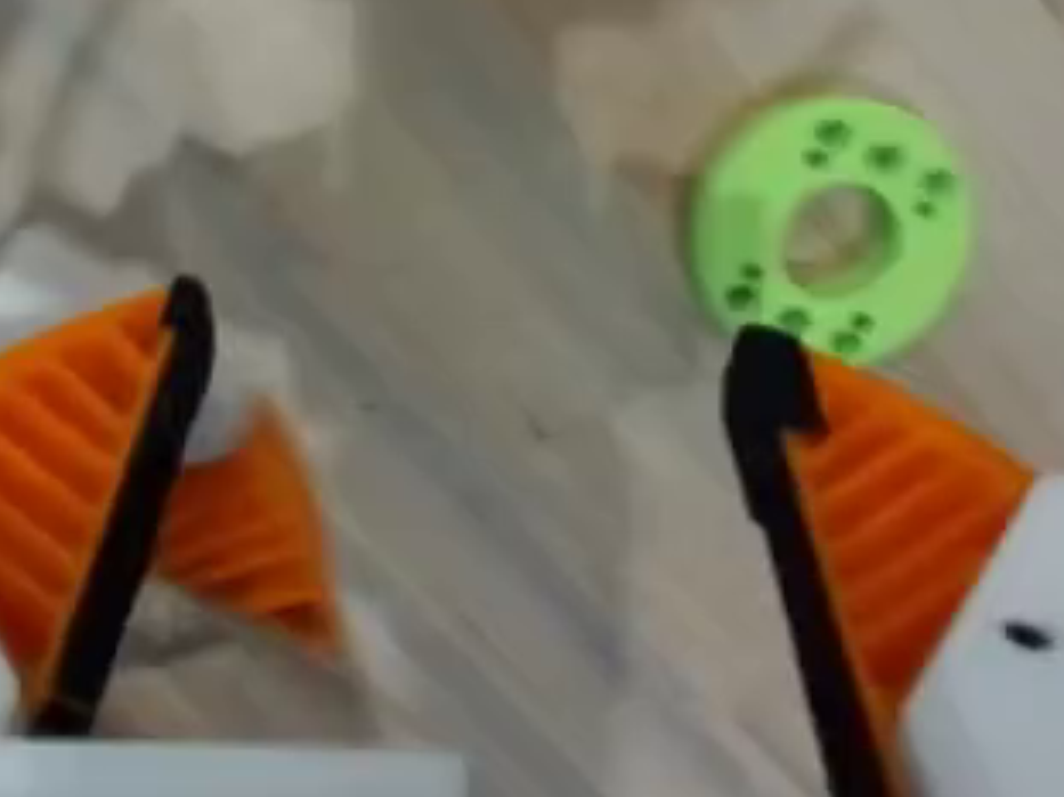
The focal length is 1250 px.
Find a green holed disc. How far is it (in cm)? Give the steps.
Pixel: (815, 145)
Endpoints: (695, 186), (966, 258)
Span in pixels = sqrt((966 - 695)^2 + (258 - 186)^2) = 280 px
Physical span ≈ 9.0 cm
Depth = focal length * physical span / span in pixels = 1250 * 9.0 / 280 = 40.2 cm
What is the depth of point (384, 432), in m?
0.415
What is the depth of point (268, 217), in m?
0.394
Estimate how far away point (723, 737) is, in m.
0.456
